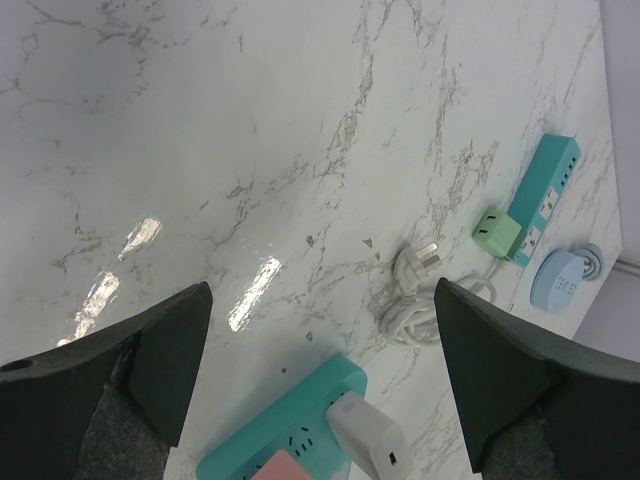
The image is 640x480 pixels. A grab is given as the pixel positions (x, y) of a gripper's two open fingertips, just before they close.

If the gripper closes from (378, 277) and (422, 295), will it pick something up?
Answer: Yes

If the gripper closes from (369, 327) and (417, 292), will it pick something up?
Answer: Yes

